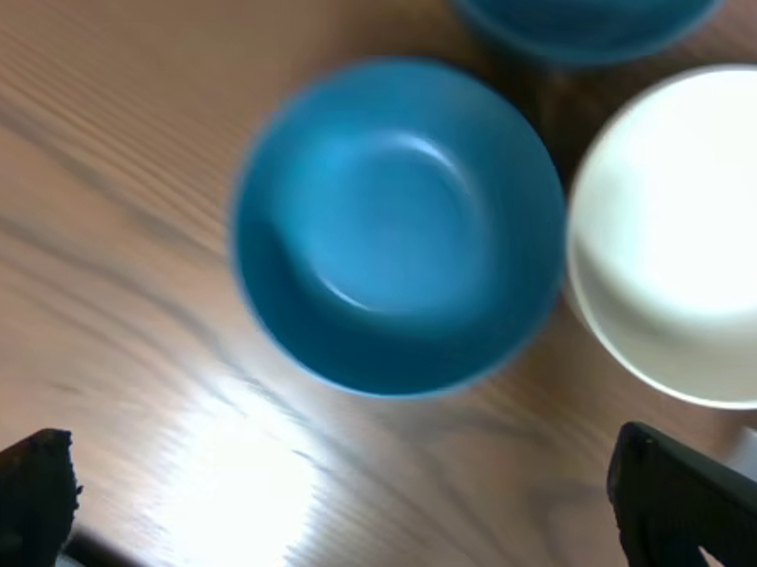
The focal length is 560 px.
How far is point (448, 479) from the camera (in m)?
0.338
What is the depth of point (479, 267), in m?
0.329
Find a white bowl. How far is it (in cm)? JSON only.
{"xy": [725, 248], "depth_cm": 33.5}
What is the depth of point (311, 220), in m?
0.331
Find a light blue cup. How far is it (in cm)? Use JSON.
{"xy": [398, 246], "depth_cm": 33.1}
